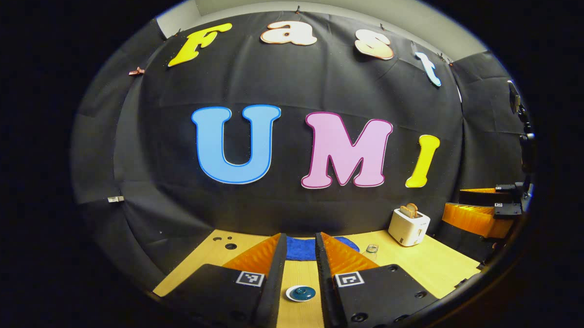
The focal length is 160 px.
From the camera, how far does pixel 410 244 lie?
1.532ft

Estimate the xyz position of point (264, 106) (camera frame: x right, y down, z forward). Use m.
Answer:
(-0.094, -0.215, 0.485)

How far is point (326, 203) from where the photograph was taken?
59.2cm

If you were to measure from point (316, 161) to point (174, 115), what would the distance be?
1.946 ft

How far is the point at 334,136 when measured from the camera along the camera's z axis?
0.518 meters

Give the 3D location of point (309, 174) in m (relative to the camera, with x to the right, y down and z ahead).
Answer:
(0.061, 0.042, 0.551)

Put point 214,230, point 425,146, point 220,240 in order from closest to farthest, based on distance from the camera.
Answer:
1. point 425,146
2. point 220,240
3. point 214,230

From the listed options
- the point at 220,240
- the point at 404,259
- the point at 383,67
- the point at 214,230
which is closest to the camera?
the point at 404,259

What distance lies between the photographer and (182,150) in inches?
19.84

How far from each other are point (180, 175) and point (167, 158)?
4.09 inches

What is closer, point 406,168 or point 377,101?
point 377,101

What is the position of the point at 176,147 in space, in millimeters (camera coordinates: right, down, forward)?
(-462, -72, 499)

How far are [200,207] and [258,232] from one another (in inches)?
11.90

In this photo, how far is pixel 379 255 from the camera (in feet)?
1.581

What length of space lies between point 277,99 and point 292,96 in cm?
5.1

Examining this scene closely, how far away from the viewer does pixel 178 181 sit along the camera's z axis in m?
0.547

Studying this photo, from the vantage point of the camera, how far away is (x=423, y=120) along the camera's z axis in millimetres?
504

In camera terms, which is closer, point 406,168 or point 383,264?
point 383,264

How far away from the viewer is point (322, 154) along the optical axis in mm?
533

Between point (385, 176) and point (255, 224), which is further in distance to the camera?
point (255, 224)

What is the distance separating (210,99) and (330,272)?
607mm

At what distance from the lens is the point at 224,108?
1.556 ft

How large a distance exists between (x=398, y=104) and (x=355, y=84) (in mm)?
212
